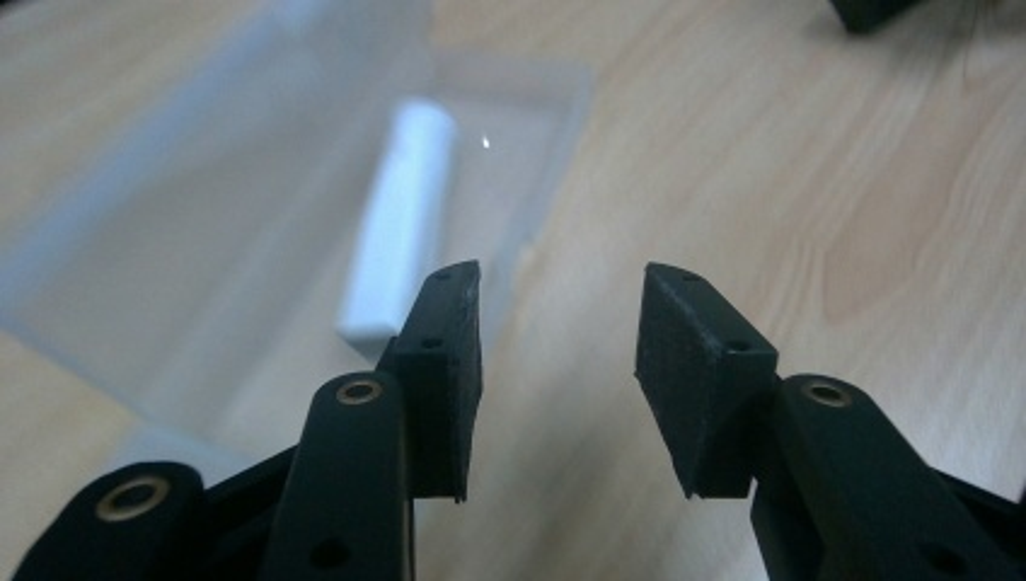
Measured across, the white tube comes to 0.9 inches.
